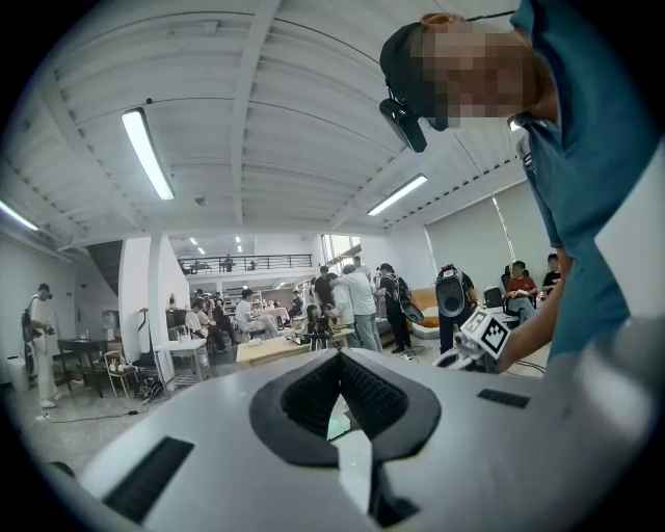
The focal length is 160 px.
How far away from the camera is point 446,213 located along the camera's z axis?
2.965 meters

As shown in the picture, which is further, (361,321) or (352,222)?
(352,222)

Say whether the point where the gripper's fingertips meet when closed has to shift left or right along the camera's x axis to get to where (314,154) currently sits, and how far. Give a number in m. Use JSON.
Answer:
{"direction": "left", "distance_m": 0.240}

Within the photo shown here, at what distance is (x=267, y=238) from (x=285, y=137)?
12.297 feet

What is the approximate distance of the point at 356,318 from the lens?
2.294 meters

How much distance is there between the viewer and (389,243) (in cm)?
445.9

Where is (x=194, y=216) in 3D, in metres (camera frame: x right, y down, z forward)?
(-2.396, -0.895, 2.115)

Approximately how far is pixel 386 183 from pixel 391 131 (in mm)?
1019

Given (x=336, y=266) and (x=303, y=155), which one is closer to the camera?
(x=303, y=155)

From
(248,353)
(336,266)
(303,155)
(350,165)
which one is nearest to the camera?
(248,353)

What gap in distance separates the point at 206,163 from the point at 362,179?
6.915ft

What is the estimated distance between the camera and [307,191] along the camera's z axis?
91.13 inches

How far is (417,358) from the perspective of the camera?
217.4 centimetres

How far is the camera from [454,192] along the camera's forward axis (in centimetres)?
270.0

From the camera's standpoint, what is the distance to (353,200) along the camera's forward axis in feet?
8.729

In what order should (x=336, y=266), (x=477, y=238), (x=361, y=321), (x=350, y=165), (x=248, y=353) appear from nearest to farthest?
(x=248, y=353) < (x=350, y=165) < (x=361, y=321) < (x=477, y=238) < (x=336, y=266)

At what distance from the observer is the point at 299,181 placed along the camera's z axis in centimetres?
205.8

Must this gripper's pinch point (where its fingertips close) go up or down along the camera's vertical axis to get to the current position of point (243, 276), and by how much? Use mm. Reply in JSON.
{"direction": "down", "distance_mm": 210}

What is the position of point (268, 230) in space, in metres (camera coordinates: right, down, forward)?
(-1.236, -0.727, 2.804)

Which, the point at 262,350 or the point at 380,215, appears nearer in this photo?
the point at 262,350

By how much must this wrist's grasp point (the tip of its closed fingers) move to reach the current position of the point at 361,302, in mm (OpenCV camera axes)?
(393, 458, 2163)

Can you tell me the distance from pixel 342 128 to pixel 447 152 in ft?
5.245

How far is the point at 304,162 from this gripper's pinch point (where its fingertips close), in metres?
2.155

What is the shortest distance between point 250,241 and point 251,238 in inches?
5.20

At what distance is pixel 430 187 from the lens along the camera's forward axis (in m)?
2.582

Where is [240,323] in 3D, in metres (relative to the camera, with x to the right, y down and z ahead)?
(-1.686, 1.000, 2.511)

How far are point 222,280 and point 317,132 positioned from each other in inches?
185.53
